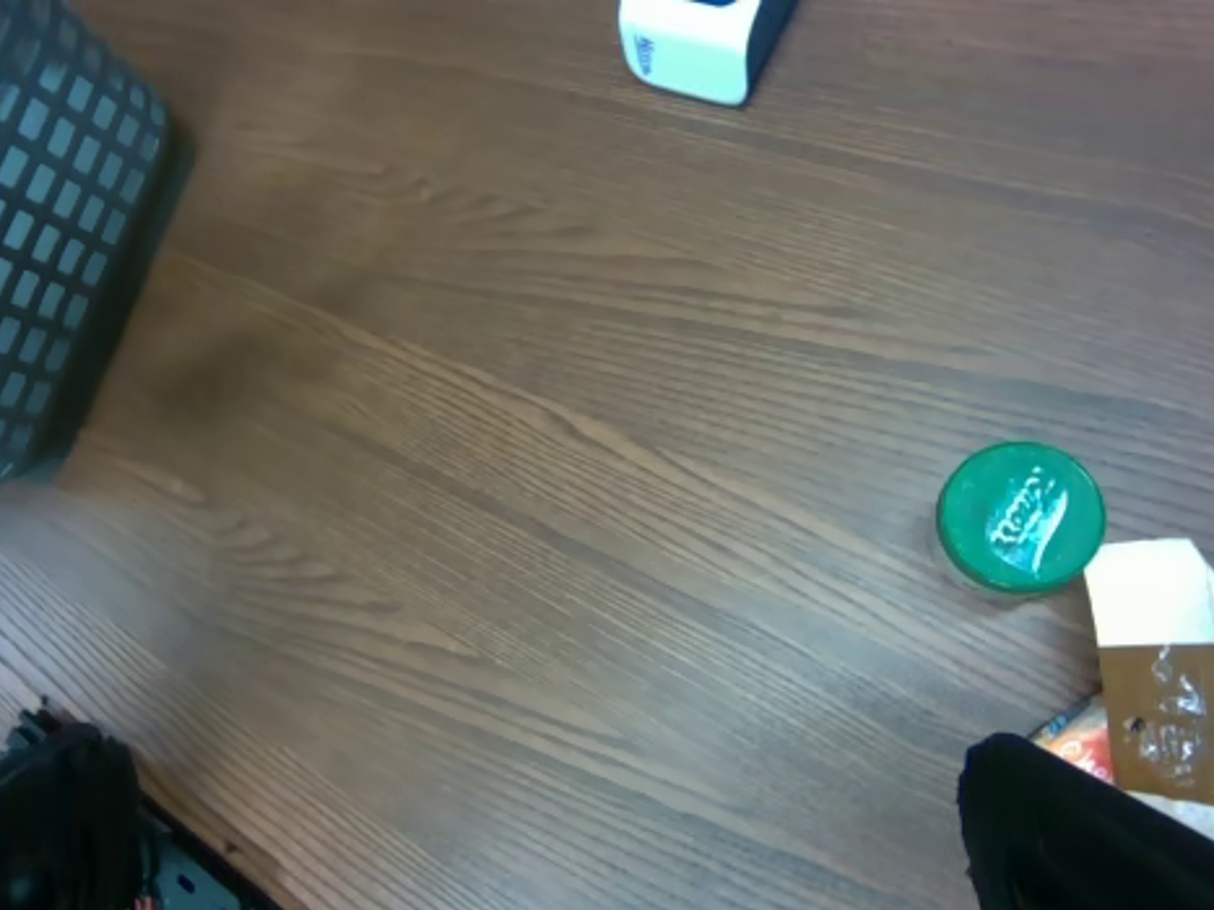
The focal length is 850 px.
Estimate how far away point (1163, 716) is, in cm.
35.0
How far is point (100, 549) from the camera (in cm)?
65.8
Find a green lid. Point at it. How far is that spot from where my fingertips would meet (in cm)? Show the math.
Where the fingertips would meet: at (559, 773), depth ≈ 9.5 cm
Green lid: at (1022, 508), depth ≈ 36.2 cm
Forward = object depth − fingertip depth = 36.2 − 9.5 = 26.7 cm
Right of the fingertips ≈ 19.9 cm
Down from the fingertips ≈ -1.6 cm
Straight-line distance = √(forward² + right² + down²) = √(26.7² + 19.9² + (-1.6)²) = 33.3 cm
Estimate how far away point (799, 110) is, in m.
0.528
